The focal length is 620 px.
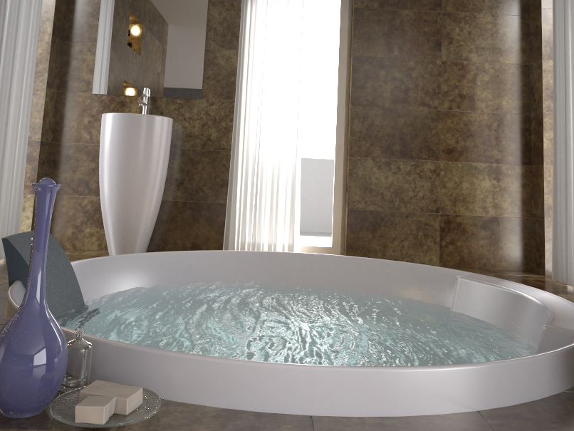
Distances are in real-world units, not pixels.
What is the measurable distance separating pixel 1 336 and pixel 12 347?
0.12 ft

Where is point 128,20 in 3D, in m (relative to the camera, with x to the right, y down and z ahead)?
(-1.13, -1.37, 4.20)

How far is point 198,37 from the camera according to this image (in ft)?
13.8

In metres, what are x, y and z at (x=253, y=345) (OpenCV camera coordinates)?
(-0.10, 0.36, 1.87)

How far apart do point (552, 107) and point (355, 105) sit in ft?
4.34

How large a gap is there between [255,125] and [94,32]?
1.34 m

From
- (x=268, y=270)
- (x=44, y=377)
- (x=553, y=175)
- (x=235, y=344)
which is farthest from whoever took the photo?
(x=553, y=175)

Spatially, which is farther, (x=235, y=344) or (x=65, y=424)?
(x=235, y=344)

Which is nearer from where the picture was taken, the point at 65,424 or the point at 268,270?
the point at 65,424

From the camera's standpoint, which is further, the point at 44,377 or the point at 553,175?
the point at 553,175

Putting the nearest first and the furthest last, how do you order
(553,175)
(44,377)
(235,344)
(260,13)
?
(44,377), (235,344), (553,175), (260,13)

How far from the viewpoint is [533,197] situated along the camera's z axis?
429 centimetres

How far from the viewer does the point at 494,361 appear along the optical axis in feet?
4.40

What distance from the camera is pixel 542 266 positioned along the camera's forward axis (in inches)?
165

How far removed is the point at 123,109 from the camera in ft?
14.0

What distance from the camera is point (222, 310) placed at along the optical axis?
90.6 inches

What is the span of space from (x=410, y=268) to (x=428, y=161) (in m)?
1.68

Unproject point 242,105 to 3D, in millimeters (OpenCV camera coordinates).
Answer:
(-312, -763, 4249)

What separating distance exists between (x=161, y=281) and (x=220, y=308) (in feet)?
1.49

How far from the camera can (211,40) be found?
13.9 ft

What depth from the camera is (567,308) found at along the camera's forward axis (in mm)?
1968

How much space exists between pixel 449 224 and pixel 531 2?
5.53 ft

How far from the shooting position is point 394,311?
8.05ft
